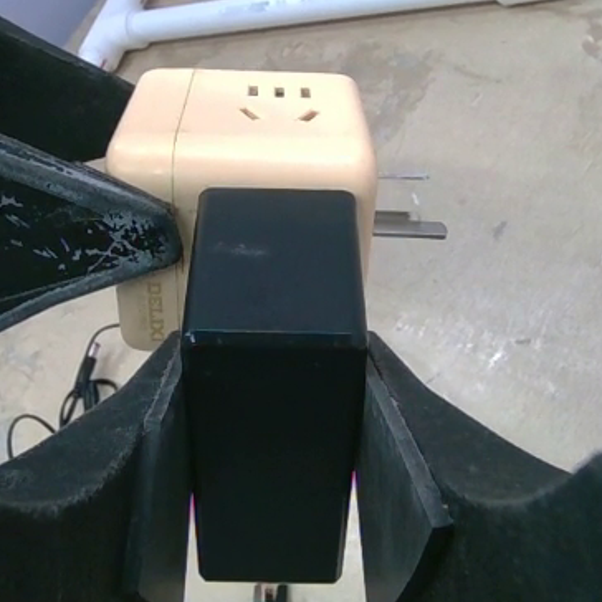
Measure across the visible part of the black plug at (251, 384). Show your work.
Physical span ≈ 2.8 cm
Endpoints: (185, 383), (361, 387)
Span in pixels = √((361 − 185)² + (387 − 383)²) = 176 px
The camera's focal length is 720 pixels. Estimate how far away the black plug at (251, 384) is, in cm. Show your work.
Distance = focal length × physical span / span in pixels = 720 × 2.8 / 176 = 11.5 cm
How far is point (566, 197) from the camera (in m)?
0.360
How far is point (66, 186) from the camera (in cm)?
13.1
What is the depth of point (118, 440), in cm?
9.0
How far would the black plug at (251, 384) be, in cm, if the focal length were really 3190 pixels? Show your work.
Distance = focal length × physical span / span in pixels = 3190 × 2.8 / 176 = 50.8 cm
